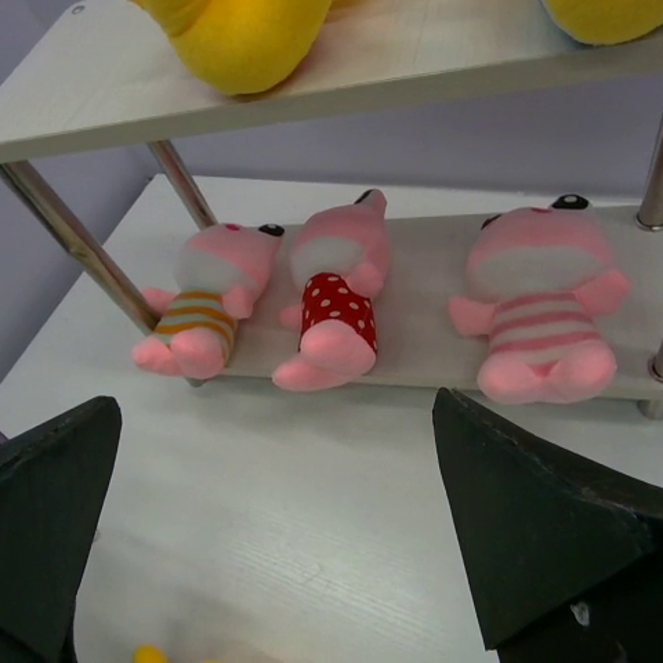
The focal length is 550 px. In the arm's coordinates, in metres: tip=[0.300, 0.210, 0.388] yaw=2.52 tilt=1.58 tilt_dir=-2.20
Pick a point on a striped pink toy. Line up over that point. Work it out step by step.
Striped pink toy: pixel (542, 275)
Going straight down, the gripper lands at: (444, 654)
Error right in the image ~ 0.132 m
Error up in the image ~ 0.219 m
Image right, in the arm's axes = (cos(yaw), sin(yaw)) = (cos(2.52), sin(2.52)) = (-0.813, 0.582)
Image up, in the arm's axes = (-sin(yaw), cos(yaw)) = (-0.582, -0.813)
Move = error right * image right + error up * image up = 0.132 * (-0.813, 0.582) + 0.219 * (-0.582, -0.813) = (-0.235, -0.101) m
Goal = tip + move = (0.300, 0.210) + (-0.235, -0.101) = (0.065, 0.109) m
Distance to move = sqrt((-0.235)**2 + (-0.101)**2) = 0.256 m
Lined up already (within 0.02 m)? 0.256 >= 0.02, so no
